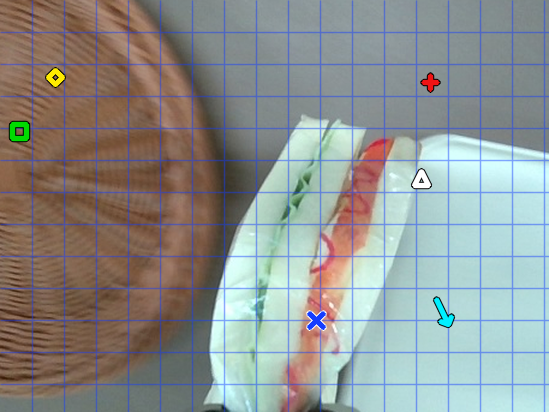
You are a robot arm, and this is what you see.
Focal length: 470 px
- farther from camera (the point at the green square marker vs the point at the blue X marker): the point at the green square marker
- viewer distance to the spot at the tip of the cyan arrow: 12.5in
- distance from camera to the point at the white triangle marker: 11.7in
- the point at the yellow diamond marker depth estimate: 12.0in
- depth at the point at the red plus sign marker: 11.2in
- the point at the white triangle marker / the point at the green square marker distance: 10.2in
